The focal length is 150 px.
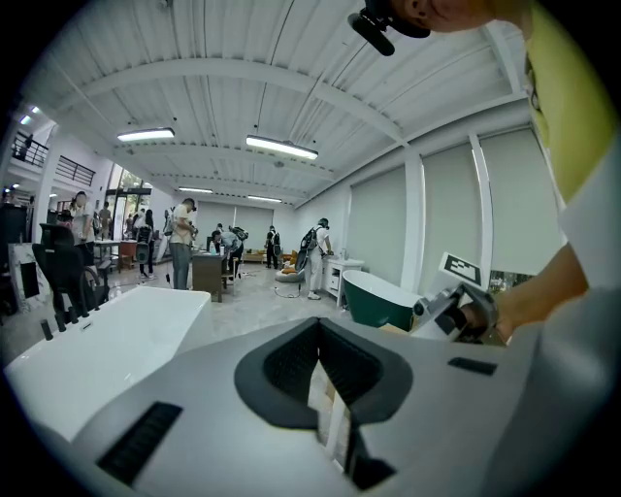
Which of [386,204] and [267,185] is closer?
[386,204]

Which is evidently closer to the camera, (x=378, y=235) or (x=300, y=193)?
(x=378, y=235)

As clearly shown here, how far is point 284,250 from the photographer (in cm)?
524.1

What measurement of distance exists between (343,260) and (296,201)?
3.15 meters

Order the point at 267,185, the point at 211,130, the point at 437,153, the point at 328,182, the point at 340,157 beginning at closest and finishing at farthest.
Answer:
the point at 437,153
the point at 211,130
the point at 340,157
the point at 328,182
the point at 267,185

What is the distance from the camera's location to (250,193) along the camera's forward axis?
178.08 inches

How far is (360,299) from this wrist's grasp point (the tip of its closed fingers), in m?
1.85

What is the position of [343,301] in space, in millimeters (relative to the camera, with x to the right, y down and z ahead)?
(535, 983, 2566)

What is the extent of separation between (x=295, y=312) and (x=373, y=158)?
117.80 inches

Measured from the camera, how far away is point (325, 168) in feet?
10.88

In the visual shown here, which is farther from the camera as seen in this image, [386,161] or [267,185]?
[267,185]

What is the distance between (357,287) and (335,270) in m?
0.94

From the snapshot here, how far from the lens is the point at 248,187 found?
4332mm

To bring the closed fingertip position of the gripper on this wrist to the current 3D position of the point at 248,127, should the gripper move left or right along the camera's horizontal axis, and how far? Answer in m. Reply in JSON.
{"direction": "left", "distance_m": 1.091}

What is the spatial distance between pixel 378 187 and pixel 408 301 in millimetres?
2138

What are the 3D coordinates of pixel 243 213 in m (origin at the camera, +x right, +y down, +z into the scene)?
(-2.358, -1.161, 4.556)

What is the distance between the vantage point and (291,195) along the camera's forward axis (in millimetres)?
4844

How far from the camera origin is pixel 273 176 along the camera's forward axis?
3.85 meters

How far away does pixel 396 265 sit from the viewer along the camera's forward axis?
7.380 ft

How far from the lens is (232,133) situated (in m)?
2.02

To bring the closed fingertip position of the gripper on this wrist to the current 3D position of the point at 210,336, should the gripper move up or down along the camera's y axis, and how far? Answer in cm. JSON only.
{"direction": "down", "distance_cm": 64.9}

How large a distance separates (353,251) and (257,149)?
9.908 ft

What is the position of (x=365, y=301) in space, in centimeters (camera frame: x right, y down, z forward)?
(63.7, 66.5, 170.0)

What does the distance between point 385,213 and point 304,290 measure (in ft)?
7.63

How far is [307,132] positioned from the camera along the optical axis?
6.895 feet

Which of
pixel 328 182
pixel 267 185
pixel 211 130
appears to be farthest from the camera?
pixel 267 185

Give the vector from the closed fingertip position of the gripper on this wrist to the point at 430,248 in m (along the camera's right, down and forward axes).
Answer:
(1.634, -0.036, 1.643)
